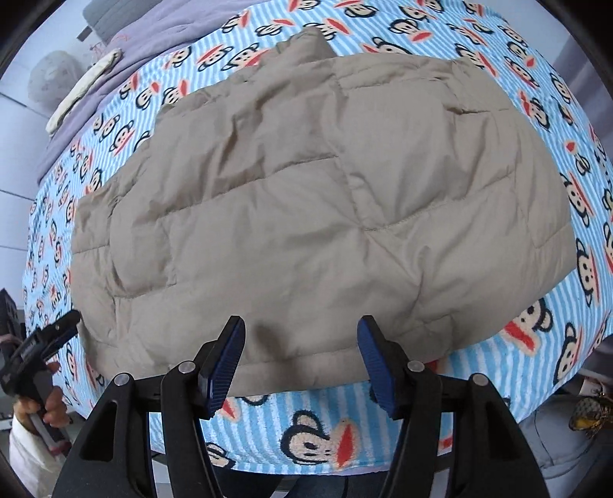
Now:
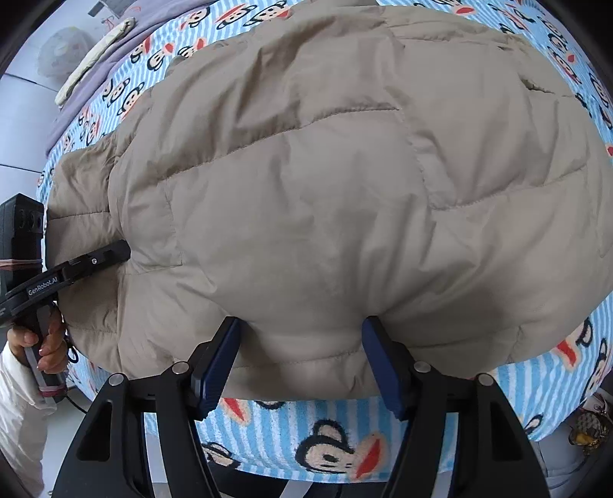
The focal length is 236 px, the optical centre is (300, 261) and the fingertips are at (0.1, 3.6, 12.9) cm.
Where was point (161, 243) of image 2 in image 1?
[159, 267]
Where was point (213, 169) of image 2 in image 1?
[201, 209]
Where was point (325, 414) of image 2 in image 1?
[301, 405]
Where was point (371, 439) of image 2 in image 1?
[342, 425]
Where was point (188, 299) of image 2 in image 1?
[181, 311]
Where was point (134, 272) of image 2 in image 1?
[135, 292]
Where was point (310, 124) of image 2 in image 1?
[272, 174]
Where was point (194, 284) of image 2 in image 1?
[186, 299]
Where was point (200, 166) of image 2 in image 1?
[192, 206]
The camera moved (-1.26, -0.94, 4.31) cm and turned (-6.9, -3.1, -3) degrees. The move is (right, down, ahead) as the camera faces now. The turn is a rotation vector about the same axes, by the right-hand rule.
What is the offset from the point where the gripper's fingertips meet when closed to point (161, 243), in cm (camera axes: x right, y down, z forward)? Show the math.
Match in image 1: (159, 267)
Lens distortion: too large to triangulate
Estimated depth ~ 14.1 cm
Right of the camera ~ -9.5 cm
Down from the camera ~ -1.2 cm
From the fingertips = (right, down, depth) - fingertips = (-9.5, -1.2, 14.1) - (0.1, 3.6, 12.9) = (-9.6, -4.8, 1.2) cm
Would the fingertips close on that exact spot? no
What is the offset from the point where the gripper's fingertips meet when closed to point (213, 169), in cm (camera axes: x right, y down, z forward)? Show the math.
Match in image 1: (201, 209)
Lens distortion: too large to triangulate
Estimated depth ~ 11.9 cm
Right of the camera ~ -4.8 cm
Down from the camera ~ -5.2 cm
From the fingertips = (right, down, depth) - fingertips = (-4.8, -5.2, 11.9) - (0.1, 3.6, 12.9) = (-4.9, -8.8, -1.0) cm
Would the fingertips close on that exact spot? no
